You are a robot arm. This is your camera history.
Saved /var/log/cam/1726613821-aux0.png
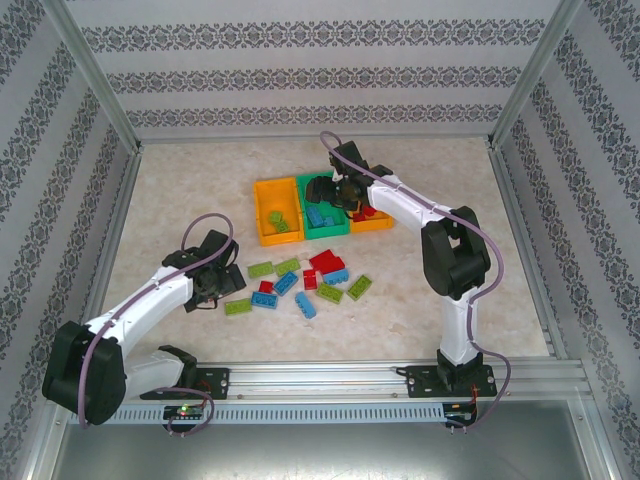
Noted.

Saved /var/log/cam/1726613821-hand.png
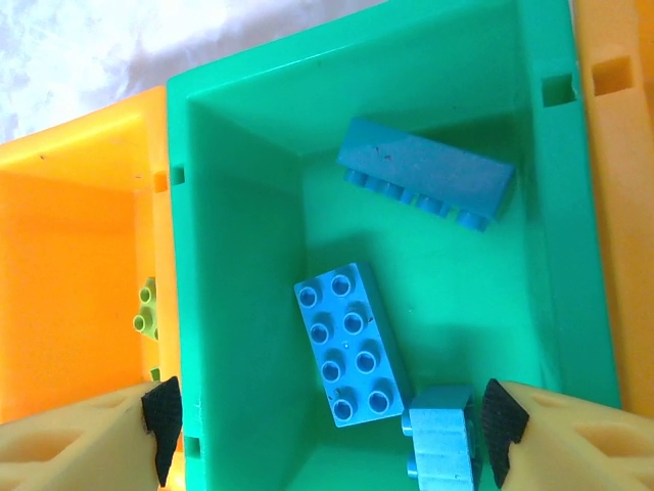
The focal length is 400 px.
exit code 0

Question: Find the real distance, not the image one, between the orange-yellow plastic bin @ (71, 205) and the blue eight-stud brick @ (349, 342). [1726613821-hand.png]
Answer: 0.171 m

